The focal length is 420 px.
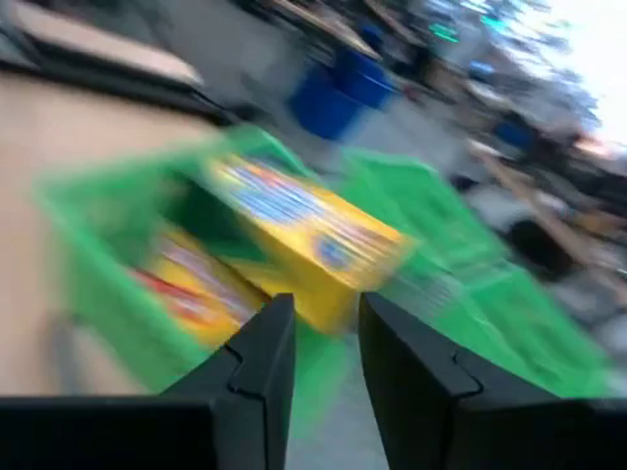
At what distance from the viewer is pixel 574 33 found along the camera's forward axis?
3936 millimetres

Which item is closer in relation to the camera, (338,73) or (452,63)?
(338,73)

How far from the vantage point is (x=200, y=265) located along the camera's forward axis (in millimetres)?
217

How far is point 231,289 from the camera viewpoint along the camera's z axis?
0.699 ft

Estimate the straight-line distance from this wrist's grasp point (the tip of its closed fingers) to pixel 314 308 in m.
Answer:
0.090

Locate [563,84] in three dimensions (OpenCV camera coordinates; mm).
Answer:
(2257, -1368, 3976)

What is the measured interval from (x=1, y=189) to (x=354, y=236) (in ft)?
1.062

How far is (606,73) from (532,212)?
2398 millimetres

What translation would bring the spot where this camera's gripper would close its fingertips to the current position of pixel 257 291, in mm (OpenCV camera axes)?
(-31, 9, 101)

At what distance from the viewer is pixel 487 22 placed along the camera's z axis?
4.268 meters

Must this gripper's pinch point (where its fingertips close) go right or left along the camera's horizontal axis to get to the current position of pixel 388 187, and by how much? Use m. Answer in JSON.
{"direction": "right", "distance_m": 0.068}

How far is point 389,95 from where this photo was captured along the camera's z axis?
3333 mm

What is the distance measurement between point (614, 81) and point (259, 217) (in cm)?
456.2

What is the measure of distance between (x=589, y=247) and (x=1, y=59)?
8.588 ft

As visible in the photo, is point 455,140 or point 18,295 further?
point 455,140

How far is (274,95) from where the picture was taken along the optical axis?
10.851 ft

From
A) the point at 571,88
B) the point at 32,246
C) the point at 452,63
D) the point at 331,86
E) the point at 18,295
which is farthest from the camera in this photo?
the point at 452,63

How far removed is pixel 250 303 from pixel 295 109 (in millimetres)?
3367

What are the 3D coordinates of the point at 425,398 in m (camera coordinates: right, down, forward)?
(0.017, 0.025, 0.065)

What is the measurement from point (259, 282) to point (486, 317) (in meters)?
0.276

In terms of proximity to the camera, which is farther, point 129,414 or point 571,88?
point 571,88

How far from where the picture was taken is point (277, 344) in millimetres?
74

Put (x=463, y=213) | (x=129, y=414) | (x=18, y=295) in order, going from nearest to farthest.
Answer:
(x=129, y=414) → (x=18, y=295) → (x=463, y=213)

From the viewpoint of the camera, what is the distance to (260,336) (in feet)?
0.253

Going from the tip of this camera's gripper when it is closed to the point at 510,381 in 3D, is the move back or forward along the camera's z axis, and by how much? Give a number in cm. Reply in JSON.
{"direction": "back", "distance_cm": 4.7}

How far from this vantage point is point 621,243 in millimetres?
2536

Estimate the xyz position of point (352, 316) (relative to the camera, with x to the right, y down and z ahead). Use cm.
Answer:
(1.7, 3.8, 19.7)
